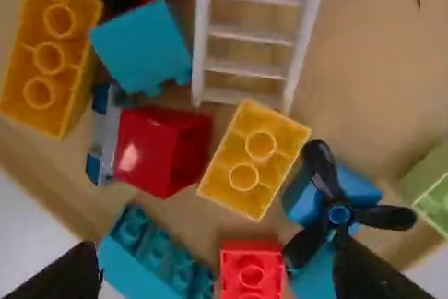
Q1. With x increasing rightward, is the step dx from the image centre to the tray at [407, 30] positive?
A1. yes

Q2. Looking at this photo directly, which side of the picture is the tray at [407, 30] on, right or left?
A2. right

